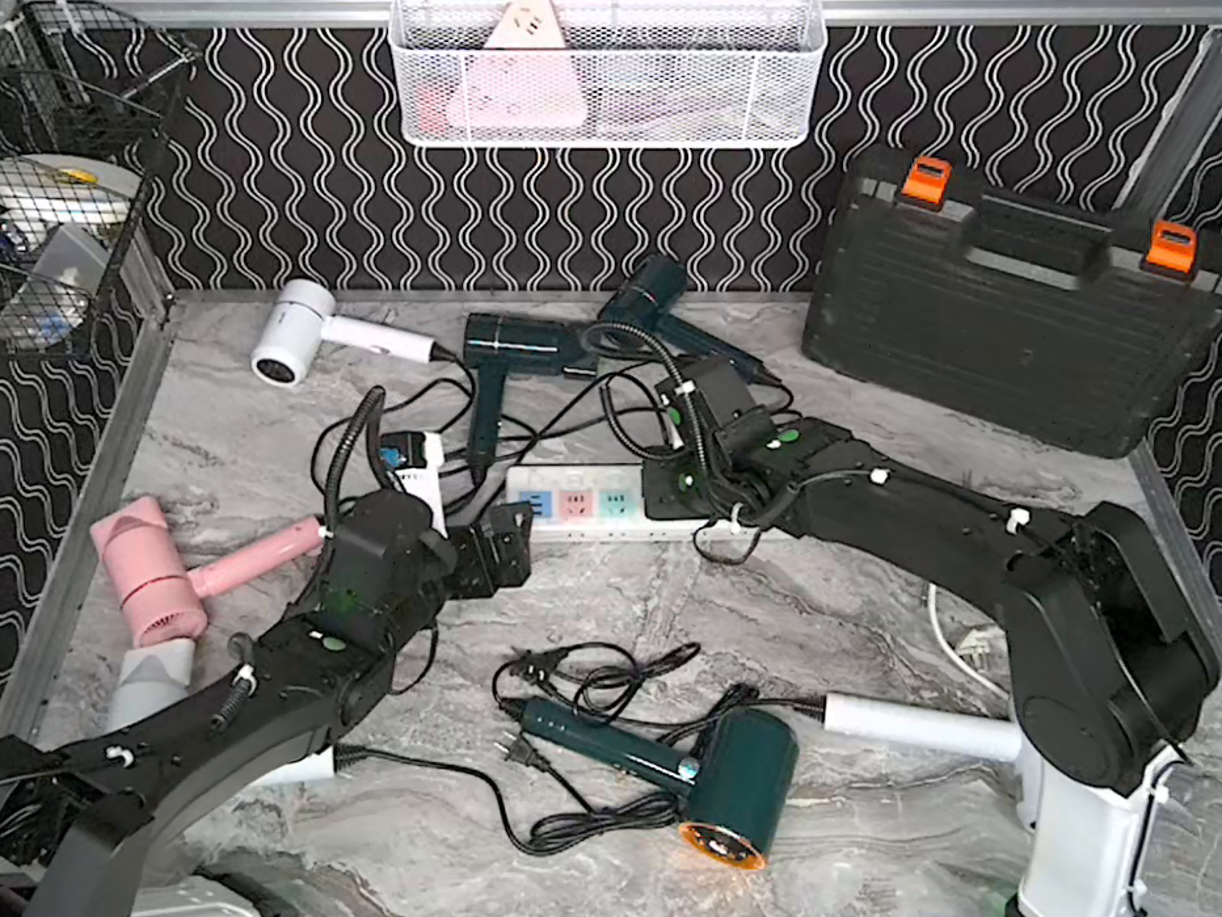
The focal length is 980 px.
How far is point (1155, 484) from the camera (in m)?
1.13
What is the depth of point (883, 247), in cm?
97.1
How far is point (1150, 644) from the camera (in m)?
0.53
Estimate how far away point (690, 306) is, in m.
1.23
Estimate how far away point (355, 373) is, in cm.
115.9
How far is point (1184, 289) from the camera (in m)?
0.87
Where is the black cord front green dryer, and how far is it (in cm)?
(616, 677), 87.8 cm
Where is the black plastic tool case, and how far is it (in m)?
(1073, 331), 0.952 m
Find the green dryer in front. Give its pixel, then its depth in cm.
(736, 779), 81.5 cm
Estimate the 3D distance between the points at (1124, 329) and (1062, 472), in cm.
20.4
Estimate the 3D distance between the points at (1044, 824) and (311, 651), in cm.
48.3
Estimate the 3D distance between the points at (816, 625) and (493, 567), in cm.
35.5
